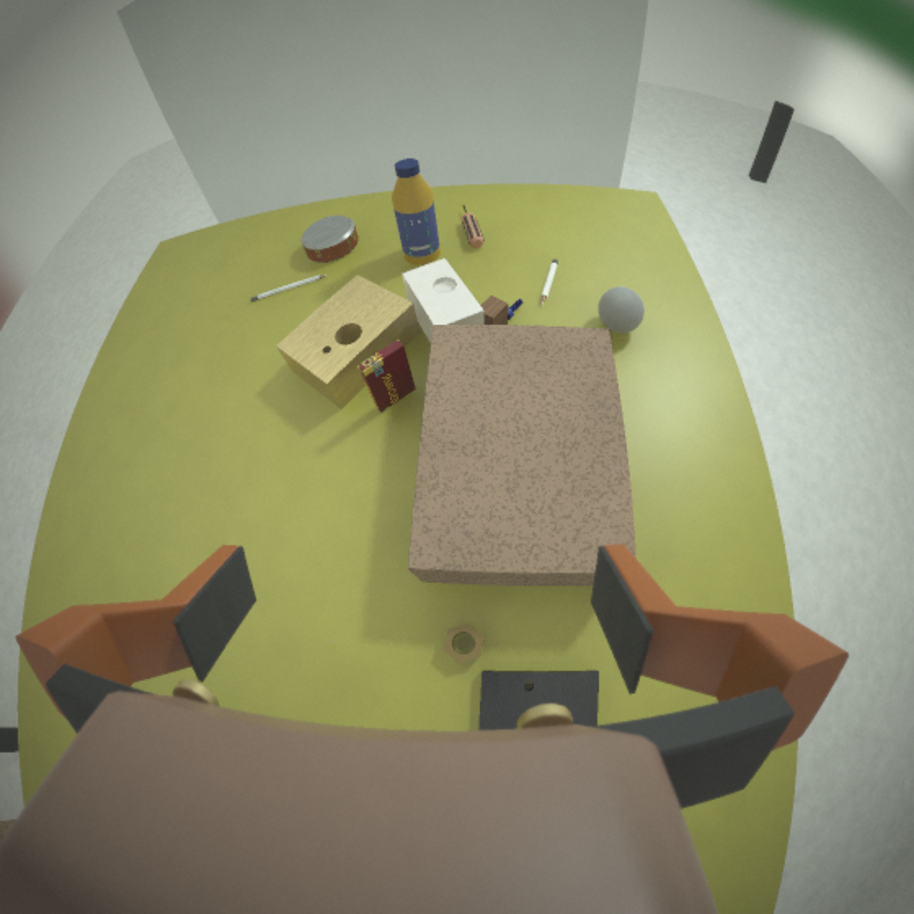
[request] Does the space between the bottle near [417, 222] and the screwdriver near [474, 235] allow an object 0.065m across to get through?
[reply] No
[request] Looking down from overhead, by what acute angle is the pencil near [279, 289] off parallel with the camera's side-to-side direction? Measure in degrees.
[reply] Approx. 13 degrees
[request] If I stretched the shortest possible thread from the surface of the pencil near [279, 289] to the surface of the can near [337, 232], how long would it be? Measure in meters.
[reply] Approx. 0.030m
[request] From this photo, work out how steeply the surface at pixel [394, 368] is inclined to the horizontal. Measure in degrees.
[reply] Approx. 90 degrees
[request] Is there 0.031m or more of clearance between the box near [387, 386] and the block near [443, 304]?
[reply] Yes
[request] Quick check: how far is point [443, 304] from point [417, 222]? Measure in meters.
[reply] Approx. 0.147m
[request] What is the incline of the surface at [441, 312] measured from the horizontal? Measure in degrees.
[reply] Approx. 0 degrees
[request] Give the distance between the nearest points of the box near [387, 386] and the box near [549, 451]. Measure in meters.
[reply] Approx. 0.025m
